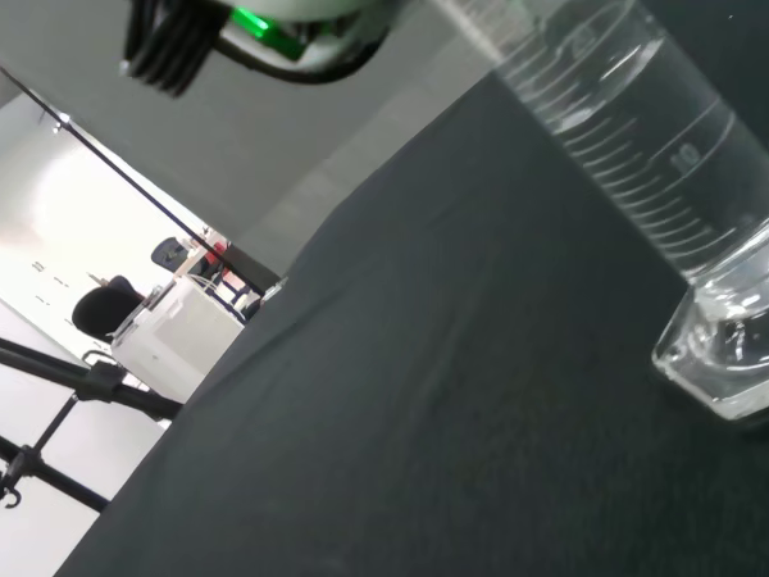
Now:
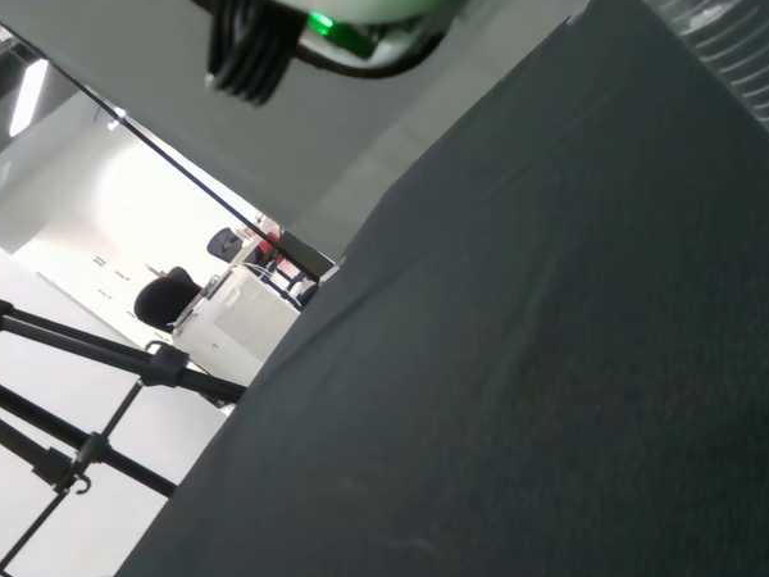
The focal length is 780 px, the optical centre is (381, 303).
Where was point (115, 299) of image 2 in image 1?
[53, 306]
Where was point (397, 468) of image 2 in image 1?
[319, 492]
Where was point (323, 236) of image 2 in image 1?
[269, 251]
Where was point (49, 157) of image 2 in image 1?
out of view
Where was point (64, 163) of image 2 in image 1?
[5, 165]
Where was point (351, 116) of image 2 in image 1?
[301, 133]
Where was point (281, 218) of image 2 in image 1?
[227, 231]
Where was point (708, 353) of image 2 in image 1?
[588, 397]
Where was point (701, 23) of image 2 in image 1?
[566, 128]
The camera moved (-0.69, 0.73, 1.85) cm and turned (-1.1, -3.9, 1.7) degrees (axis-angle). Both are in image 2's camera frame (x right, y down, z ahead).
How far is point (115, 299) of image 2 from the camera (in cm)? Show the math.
In image 1: (53, 306)
Lens distortion: small
Corrected for the turn = (53, 306) rotated by (1.1, 3.9, -1.7) degrees = (114, 300)
Parallax in x = 114 - 115 = -1 px, too small to triangulate
Depth by eye ~ 522.5 cm
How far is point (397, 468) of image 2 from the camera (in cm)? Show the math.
In image 1: (319, 492)
Lens distortion: small
Corrected for the turn = (319, 492) rotated by (1.1, 3.9, -1.7) degrees = (378, 477)
Parallax in x = 378 - 397 = -19 px
Pixels from centre = 378 - 381 = -3 px
Depth = (focal length * move right - pixels from centre * move ahead) / parallax = (780 * (-0.69) - (-3) * 1.85) / (-19) = (-538.2 - (-5.55)) / (-19) = -532.65 / (-19) = 28.0 cm
